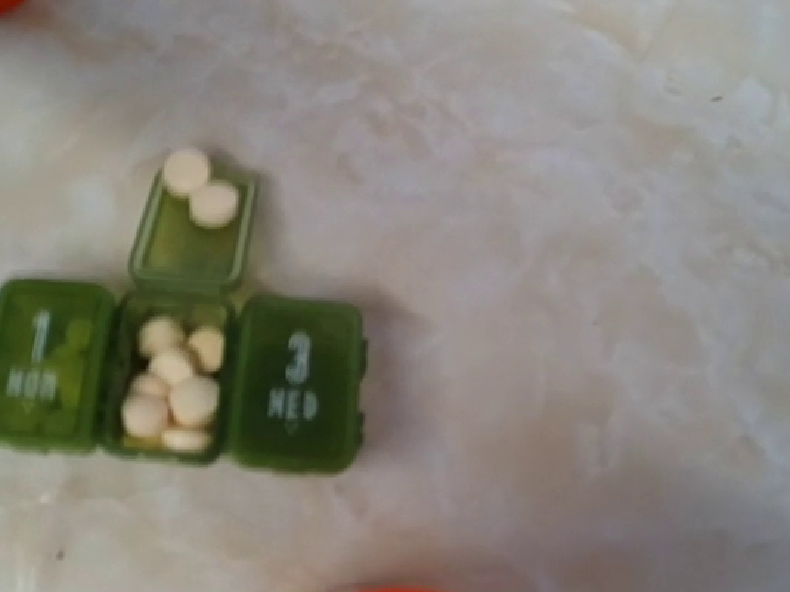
- If the left arm grips the lid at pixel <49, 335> across its width and the right arm grips the stray pill at pixel <186, 169> the same way, which arm's gripper is open wider, left arm or right arm?
= left arm
- With only a small cloth at hand, which would be harder to cover completely, the lid or the stray pill at pixel <186, 169>?
= the lid
- Suppose the wrist-camera picture is spun 180 degrees. Of the stray pill at pixel <186, 169> or the lid, which ends up closer to the image's bottom?
= the stray pill
- If the robot clears objects from right to left in the image, which does it pick first, the stray pill at pixel <186, 169> or the lid?
= the stray pill
- With 12 o'clock as straight ahead, which is closer to the direction of the lid for a viewer at the camera looking where it looks: 9 o'clock or 3 o'clock?
= 9 o'clock
- If the image is covered over from the bottom upward, is the lid hidden before the stray pill at pixel <186, 169>?
= yes
